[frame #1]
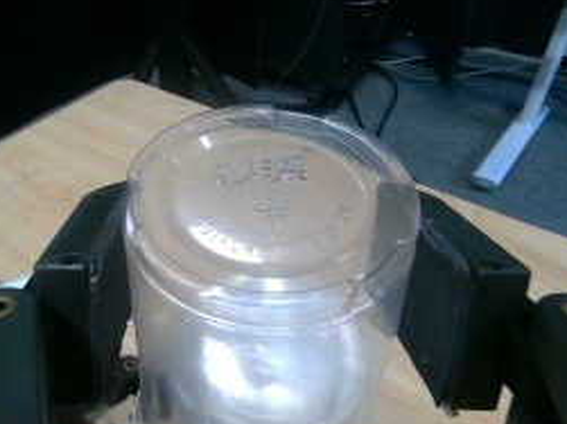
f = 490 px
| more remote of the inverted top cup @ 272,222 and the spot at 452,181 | spot at 452,181 |
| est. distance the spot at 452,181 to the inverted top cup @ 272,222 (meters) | 1.458 |
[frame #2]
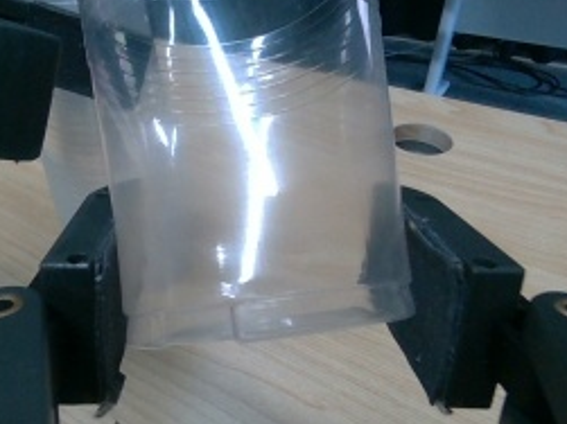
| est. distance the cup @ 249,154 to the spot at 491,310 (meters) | 0.040 |
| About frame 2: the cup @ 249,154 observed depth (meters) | 0.068 |
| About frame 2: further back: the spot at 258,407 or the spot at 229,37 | spot at 258,407 |
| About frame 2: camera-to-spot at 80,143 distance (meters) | 0.204 |
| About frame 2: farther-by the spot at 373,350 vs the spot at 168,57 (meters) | 0.193 |
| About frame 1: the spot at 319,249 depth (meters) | 0.080 |
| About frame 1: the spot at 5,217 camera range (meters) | 0.403 |
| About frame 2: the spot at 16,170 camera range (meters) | 0.361 |
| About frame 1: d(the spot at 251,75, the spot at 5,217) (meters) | 1.329 |
